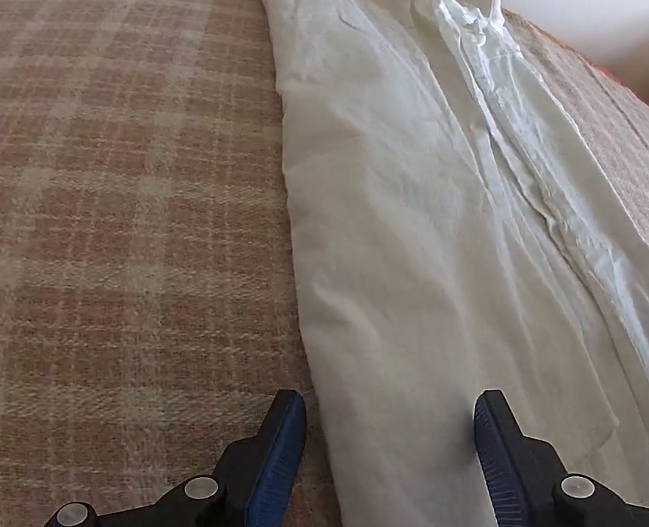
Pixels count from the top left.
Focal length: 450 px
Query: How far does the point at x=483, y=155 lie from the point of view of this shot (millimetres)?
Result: Its depth is about 207 millimetres.
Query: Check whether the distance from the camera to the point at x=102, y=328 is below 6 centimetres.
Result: No
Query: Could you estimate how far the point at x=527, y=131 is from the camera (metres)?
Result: That's 0.244 metres.
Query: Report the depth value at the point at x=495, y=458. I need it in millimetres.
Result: The point at x=495, y=458 sits about 93 millimetres away.
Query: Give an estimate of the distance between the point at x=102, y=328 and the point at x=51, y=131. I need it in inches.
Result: Estimated: 3.6 inches.
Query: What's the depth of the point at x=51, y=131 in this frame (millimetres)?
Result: I'd say 153 millimetres.
